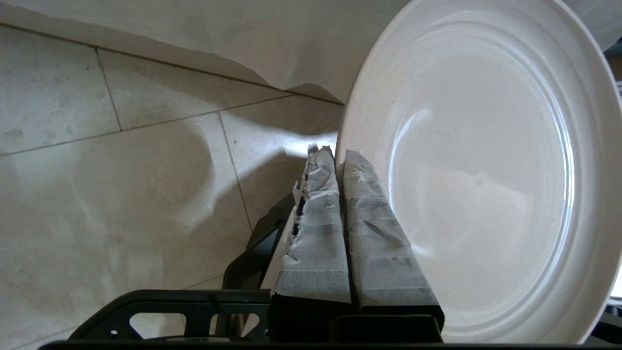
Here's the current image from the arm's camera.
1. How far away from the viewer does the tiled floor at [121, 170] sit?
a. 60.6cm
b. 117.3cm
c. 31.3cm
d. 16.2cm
a.
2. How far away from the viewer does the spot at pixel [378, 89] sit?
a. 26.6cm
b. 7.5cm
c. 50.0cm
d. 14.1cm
d.
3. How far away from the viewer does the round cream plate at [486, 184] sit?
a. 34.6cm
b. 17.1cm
b.
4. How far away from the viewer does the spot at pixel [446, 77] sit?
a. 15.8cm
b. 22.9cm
a.
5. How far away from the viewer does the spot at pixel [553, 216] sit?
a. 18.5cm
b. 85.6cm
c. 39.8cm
a.
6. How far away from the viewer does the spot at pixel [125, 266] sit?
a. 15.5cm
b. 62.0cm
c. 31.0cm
b.
